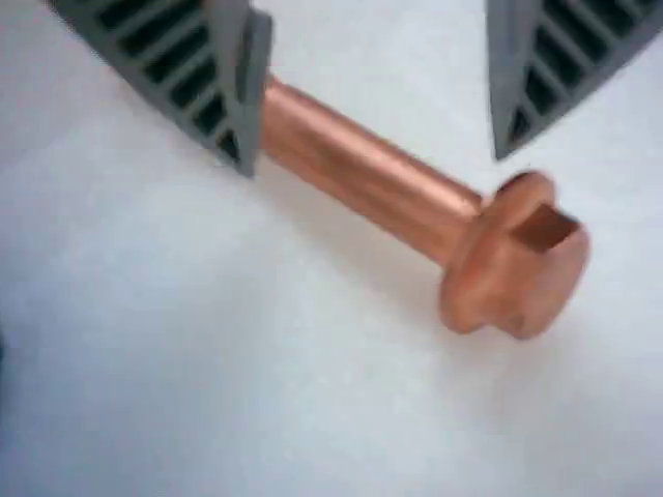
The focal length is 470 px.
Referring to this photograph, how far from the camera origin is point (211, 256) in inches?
6.44

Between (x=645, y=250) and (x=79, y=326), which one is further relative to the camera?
(x=79, y=326)

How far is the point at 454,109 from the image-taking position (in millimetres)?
122

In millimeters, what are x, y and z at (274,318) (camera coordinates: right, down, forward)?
(-17, 28, 172)

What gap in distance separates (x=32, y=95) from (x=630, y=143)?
0.169 metres

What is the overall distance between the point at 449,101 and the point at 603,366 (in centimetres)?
9.9

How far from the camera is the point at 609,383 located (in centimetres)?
15.4

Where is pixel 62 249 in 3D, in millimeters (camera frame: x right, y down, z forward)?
(-96, 2, 176)

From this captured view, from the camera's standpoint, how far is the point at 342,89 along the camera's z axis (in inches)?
5.03

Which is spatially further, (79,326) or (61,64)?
(79,326)

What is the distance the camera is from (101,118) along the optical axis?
0.475 feet

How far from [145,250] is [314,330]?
6.7 cm

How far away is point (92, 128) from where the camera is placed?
0.484ft

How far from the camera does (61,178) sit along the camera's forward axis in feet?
0.524

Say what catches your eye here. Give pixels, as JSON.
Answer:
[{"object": "copper bolt", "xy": [415, 197]}]

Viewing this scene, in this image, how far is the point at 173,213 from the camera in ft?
0.518

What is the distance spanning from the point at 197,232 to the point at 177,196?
0.55 inches
